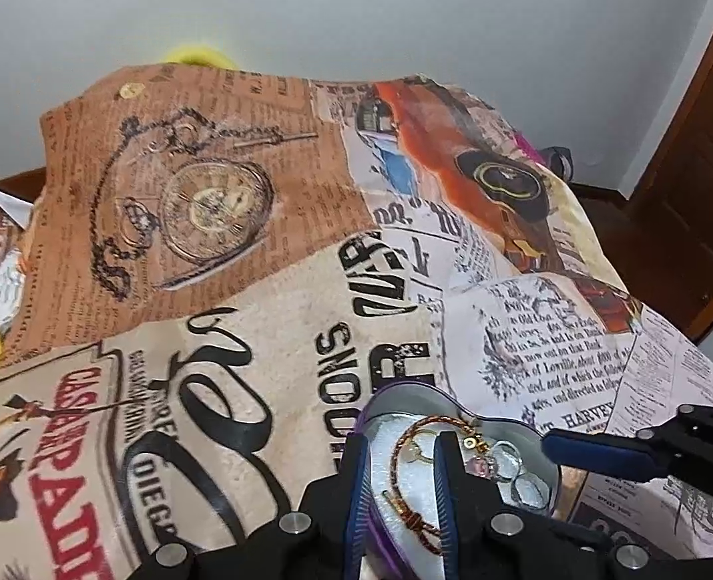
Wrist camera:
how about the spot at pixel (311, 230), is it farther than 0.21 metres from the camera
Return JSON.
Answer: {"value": true}
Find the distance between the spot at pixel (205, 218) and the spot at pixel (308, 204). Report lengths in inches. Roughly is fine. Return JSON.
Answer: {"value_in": 5}
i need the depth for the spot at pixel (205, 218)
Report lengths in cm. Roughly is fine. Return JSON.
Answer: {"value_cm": 42}
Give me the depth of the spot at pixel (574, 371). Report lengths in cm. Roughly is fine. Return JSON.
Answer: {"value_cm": 25}
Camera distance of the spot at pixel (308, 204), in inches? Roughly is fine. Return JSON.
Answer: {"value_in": 16}
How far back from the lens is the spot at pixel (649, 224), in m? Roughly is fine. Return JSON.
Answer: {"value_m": 1.72}
